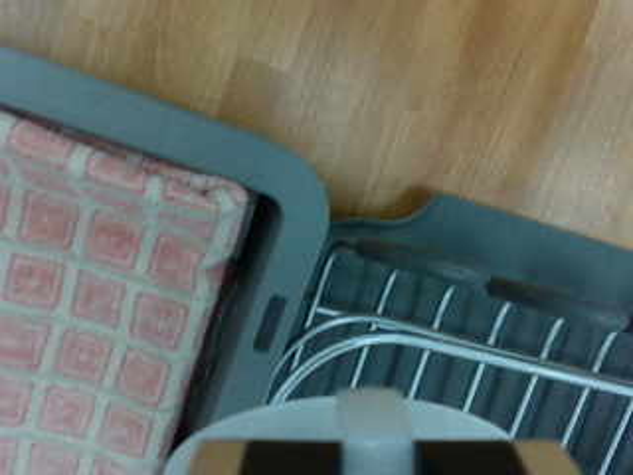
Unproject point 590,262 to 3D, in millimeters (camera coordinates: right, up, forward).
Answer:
(145, -14, 334)

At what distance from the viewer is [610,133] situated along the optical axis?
0.344 meters

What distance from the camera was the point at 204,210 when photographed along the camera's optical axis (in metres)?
0.182

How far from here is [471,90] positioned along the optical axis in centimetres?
32.4

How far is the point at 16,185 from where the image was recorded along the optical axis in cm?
19.7

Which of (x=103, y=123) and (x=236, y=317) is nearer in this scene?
(x=103, y=123)

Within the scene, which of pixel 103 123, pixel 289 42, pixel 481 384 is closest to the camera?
pixel 103 123

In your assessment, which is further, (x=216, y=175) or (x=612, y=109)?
(x=612, y=109)

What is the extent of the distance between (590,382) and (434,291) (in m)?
0.101

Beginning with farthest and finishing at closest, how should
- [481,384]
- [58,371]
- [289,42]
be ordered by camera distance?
[481,384], [289,42], [58,371]

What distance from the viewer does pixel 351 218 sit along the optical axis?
0.294 meters

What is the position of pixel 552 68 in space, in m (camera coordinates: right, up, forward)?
(0.123, 0.091, 0.330)

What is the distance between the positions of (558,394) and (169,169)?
0.856 ft

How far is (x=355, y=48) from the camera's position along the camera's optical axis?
12.16 inches

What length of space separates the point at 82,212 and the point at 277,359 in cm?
8.2

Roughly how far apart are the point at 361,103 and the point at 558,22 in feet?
0.381

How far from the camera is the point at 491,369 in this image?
0.331 meters

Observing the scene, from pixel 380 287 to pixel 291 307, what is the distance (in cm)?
11.2

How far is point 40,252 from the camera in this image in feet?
0.672

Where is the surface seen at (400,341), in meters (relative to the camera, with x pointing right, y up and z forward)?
(0.026, -0.037, 0.216)

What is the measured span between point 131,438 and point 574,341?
24.1 cm

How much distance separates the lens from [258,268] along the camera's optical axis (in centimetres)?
21.1

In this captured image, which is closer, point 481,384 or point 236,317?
point 236,317
